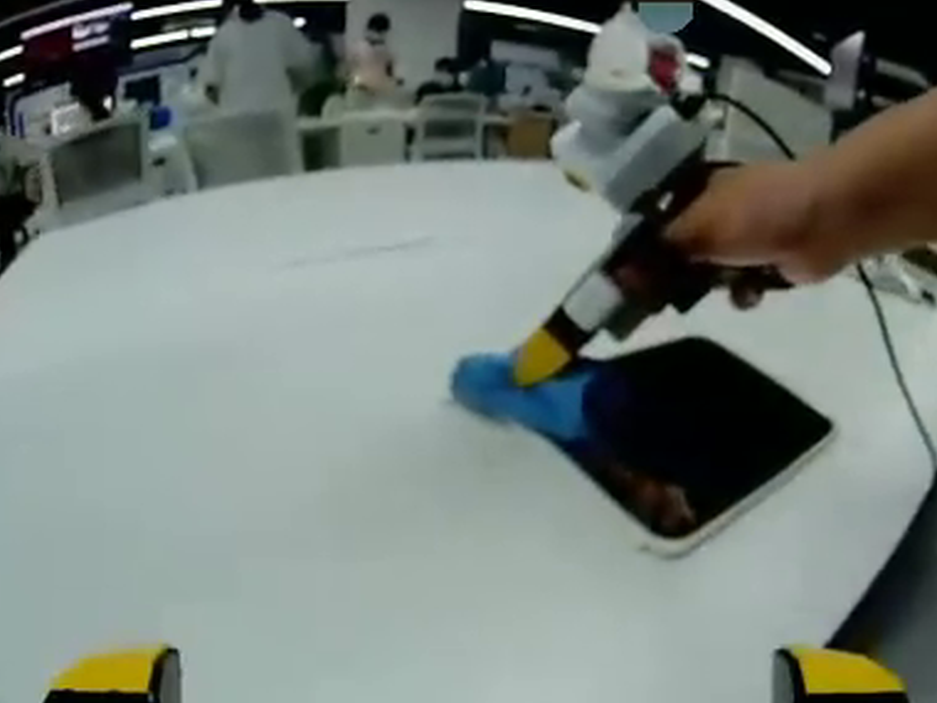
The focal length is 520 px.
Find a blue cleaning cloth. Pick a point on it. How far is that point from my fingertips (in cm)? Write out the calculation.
Where the fingertips would meet: pixel (453, 624), depth ~ 12.4 cm
Blue cleaning cloth: pixel (551, 410), depth ~ 31.9 cm
Ahead = object depth - fingertip depth = 31.9 - 12.4 = 19.5 cm
Right of the fingertips ~ 5.6 cm
Down from the fingertips ~ -5.8 cm
Total distance = sqrt(ahead**2 + right**2 + down**2) = sqrt(19.5**2 + 5.6**2 + (-5.8)**2) = 21.1 cm
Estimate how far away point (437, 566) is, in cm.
24.1
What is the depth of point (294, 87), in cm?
210.1
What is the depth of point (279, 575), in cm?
22.9
